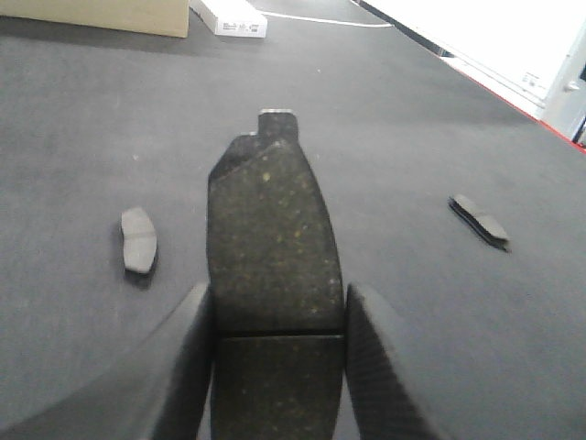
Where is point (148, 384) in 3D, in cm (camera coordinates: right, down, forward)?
(-2.1, 2.9, 7.2)

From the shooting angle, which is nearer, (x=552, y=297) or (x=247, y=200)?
(x=247, y=200)

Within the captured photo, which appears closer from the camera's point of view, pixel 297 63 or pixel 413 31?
pixel 297 63

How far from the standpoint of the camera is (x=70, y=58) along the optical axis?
0.860 metres

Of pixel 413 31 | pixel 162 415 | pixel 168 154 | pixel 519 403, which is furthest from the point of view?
pixel 413 31

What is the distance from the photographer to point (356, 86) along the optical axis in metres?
1.035

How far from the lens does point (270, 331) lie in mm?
117

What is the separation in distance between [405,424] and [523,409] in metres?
0.418

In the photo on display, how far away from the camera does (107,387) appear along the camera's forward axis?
0.073m

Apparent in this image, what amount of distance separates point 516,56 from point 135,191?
104.5 centimetres

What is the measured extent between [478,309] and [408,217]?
161mm

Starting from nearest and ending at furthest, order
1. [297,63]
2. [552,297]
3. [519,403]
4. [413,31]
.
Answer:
[519,403] < [552,297] < [297,63] < [413,31]

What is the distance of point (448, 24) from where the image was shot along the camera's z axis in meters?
1.394

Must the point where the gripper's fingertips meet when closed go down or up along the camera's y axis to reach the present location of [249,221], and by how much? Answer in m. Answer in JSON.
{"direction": "up", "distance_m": 0.024}

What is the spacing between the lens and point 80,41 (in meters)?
0.942

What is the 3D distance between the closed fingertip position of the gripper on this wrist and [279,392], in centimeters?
2.2

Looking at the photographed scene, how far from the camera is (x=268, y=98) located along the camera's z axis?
88.0cm

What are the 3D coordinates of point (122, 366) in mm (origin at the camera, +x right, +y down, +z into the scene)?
(-27, 28, 77)

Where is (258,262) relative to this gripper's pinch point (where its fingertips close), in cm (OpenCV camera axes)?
(-0.7, -1.3, 0.2)

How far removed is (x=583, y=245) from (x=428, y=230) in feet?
0.794

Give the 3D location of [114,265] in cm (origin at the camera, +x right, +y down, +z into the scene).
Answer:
(-16.8, 6.6, 45.7)

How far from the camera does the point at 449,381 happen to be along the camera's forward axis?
0.247ft

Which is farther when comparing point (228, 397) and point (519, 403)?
point (519, 403)

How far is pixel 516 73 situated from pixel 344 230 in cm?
86.4

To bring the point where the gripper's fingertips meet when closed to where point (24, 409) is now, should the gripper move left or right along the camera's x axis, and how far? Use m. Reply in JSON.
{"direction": "left", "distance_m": 0.188}

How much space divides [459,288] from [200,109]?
50.5cm

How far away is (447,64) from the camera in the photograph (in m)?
1.329
